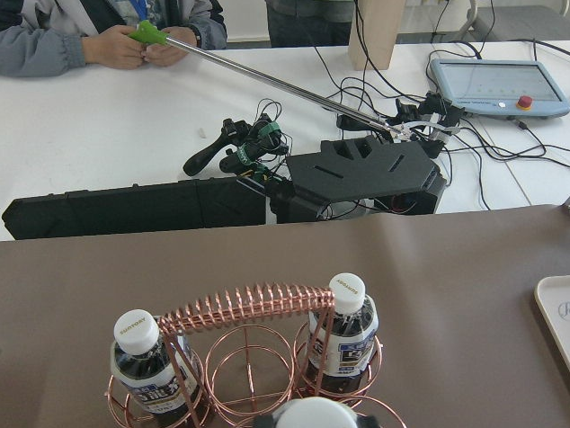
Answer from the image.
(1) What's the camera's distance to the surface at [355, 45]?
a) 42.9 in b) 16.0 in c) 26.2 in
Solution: a
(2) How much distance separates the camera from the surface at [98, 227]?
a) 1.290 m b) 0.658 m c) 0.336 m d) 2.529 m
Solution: b
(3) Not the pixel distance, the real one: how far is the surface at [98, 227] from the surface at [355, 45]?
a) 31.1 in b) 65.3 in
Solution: a
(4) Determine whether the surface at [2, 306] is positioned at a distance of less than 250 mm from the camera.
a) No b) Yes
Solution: a
